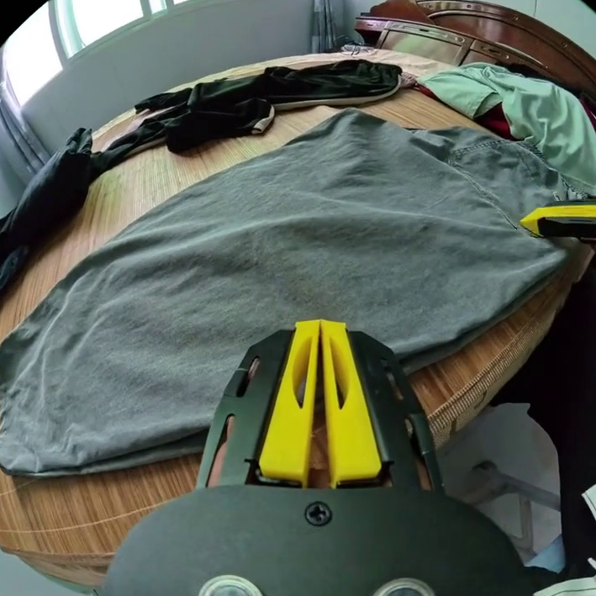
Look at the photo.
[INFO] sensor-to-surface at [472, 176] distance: 0.281 m
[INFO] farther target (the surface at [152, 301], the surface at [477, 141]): the surface at [477, 141]
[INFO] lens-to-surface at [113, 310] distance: 0.230 m
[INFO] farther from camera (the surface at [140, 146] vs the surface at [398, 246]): the surface at [140, 146]
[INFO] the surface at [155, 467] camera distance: 0.151 m
